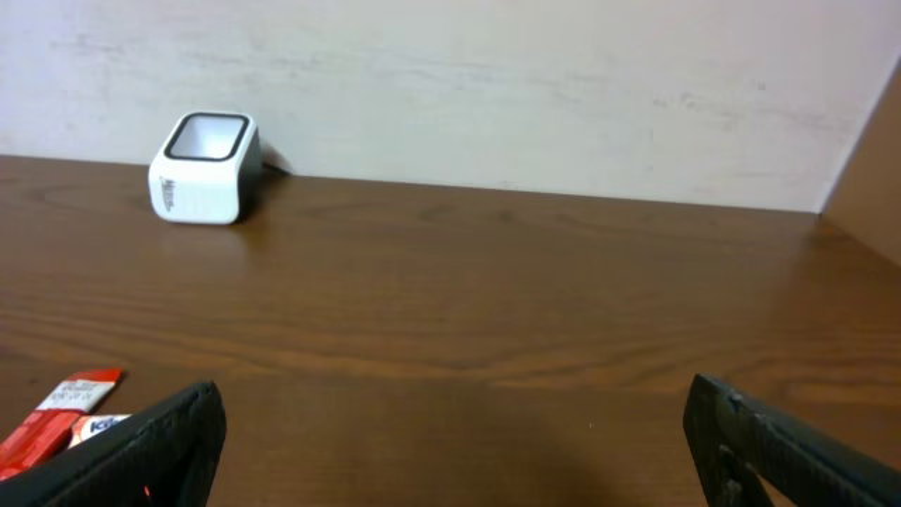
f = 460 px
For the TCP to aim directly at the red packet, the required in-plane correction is 22 cm to the left and 13 cm down.
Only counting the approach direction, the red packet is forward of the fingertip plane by 11 cm.
